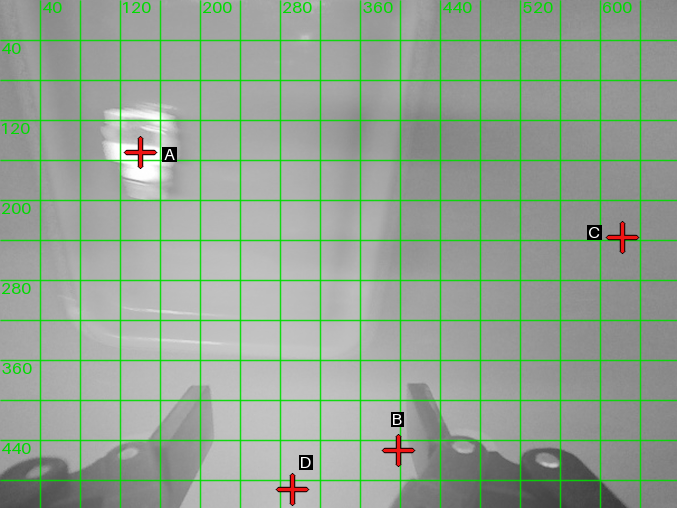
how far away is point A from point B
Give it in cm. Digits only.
44.2
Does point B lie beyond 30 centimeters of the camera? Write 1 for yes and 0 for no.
1
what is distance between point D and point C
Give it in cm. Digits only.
48.5
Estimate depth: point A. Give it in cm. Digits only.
31.6
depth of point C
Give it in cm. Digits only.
40.3
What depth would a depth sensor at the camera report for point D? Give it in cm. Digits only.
56.0
